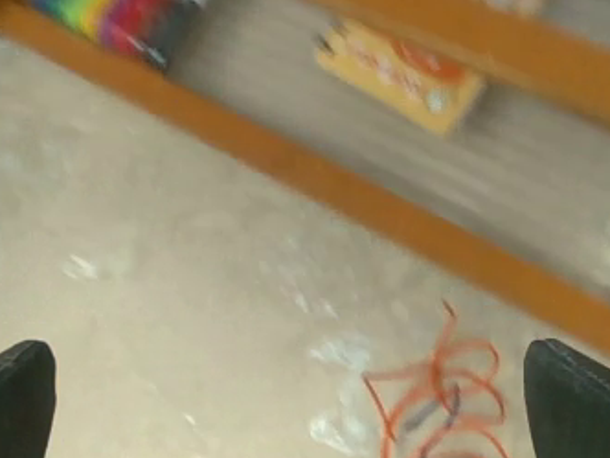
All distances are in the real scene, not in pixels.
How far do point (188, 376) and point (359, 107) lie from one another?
165mm

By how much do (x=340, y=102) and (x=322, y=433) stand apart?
0.170 meters

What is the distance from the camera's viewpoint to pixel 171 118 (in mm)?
428

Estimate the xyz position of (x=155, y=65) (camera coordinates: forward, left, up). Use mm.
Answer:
(434, 81, 87)

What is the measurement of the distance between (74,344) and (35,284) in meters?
0.045

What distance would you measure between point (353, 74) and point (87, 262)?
18.1 centimetres

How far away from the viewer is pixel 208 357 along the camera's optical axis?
1.355 ft

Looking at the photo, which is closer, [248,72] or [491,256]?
[491,256]

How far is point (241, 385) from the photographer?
0.404 meters

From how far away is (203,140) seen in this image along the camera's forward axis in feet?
1.388

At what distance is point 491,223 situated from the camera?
386 mm

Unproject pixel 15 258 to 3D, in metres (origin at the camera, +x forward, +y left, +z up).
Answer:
(0.462, 0.169, -0.017)

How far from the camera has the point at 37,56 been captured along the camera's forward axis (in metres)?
0.494

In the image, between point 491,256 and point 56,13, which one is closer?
point 491,256

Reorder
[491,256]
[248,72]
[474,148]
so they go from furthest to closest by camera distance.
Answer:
[248,72]
[474,148]
[491,256]

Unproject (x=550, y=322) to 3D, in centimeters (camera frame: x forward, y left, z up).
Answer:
(34.8, -10.7, -4.1)

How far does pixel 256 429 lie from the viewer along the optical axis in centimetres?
39.6

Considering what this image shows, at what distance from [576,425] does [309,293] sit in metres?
0.286

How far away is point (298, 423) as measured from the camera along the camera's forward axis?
1.283 feet

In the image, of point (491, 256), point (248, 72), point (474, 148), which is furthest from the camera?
point (248, 72)

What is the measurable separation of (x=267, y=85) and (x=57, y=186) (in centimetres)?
13.7

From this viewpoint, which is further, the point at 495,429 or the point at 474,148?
the point at 474,148

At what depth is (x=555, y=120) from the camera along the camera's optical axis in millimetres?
390
